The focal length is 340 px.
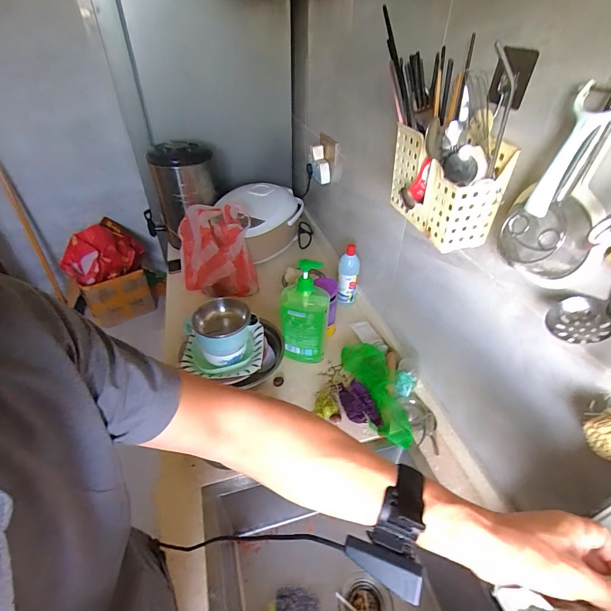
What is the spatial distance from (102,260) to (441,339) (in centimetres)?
203.3

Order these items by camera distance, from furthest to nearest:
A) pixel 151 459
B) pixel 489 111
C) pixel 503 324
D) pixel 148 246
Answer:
pixel 148 246
pixel 151 459
pixel 503 324
pixel 489 111

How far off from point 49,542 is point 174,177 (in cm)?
111.8

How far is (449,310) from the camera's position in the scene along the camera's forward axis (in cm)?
71.7

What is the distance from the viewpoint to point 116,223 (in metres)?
2.182

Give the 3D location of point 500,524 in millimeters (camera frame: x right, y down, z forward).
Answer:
(163, 182, 285)

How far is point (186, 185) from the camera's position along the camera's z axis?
1.164m

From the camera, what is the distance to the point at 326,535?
77.9 cm

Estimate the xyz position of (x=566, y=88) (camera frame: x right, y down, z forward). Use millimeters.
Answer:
(301, -250, 396)

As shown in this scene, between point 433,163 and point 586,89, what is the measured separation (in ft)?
0.564

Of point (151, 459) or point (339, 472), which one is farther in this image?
point (151, 459)

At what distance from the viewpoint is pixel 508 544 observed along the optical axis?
0.274 m

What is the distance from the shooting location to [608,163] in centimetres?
36.3

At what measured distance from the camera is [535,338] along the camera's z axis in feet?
1.634

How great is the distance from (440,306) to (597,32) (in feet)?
1.605

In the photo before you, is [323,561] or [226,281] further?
[226,281]

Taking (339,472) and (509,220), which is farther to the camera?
(509,220)

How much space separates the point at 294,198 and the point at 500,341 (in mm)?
942

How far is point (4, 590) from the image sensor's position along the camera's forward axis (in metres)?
0.173

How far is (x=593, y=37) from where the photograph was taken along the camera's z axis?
0.353m

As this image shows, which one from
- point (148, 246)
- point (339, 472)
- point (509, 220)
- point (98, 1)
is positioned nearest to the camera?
point (339, 472)

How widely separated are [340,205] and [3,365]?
3.384 feet

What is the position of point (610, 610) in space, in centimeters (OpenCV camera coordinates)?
(23.6, 23.6, 26.5)
